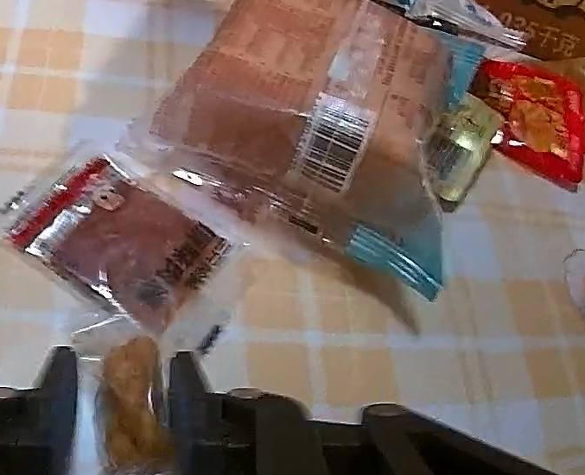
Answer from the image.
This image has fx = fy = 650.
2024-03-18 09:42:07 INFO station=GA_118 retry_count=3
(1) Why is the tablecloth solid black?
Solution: It isn't; it's pale with a checked pattern.
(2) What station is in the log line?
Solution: The station is GA_118.
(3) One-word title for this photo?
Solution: Packets
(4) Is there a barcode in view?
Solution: Yes, there is a barcode on the large clear-and-brown packet.
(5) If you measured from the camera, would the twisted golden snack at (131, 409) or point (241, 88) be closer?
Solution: the twisted golden snack at (131, 409)
